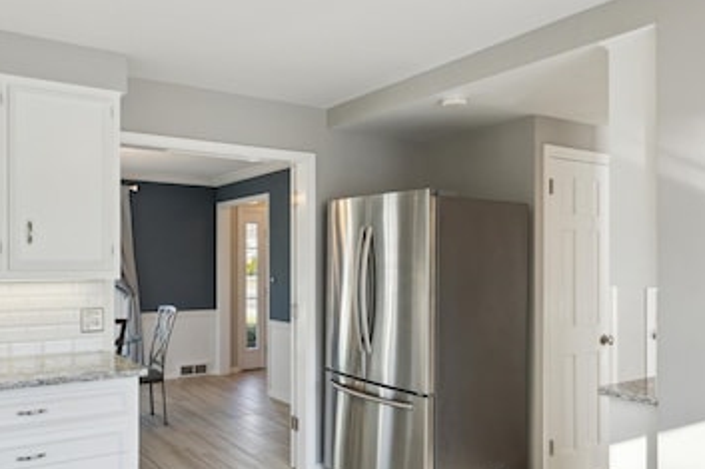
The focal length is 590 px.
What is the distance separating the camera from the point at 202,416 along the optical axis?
532cm

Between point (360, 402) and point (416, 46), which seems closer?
point (416, 46)

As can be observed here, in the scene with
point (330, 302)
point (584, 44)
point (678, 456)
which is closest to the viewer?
point (678, 456)

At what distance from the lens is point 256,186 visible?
22.0ft

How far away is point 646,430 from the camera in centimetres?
234

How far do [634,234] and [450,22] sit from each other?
120cm

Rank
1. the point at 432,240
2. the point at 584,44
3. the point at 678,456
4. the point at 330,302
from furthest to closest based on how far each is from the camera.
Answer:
the point at 330,302
the point at 432,240
the point at 584,44
the point at 678,456

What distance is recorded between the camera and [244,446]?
4484 mm

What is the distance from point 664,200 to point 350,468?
2.35 m

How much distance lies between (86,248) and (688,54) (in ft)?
8.71

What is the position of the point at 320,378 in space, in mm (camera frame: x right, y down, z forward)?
(-227, 975, 3962)

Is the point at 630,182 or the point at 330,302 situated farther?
the point at 330,302

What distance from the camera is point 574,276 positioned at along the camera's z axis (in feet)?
13.0

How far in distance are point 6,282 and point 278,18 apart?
5.79 ft

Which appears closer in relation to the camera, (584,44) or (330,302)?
(584,44)

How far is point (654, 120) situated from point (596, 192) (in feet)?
5.83

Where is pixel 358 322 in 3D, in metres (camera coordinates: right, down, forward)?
(0.02, 0.54, 3.61)

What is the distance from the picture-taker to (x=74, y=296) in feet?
9.89

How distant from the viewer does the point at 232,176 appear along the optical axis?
6.95 m

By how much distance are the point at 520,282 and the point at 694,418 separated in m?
1.58

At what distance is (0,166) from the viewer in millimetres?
2596

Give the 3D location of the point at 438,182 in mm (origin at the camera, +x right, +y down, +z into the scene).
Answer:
(620, -377, 4520)

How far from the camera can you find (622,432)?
7.94 feet
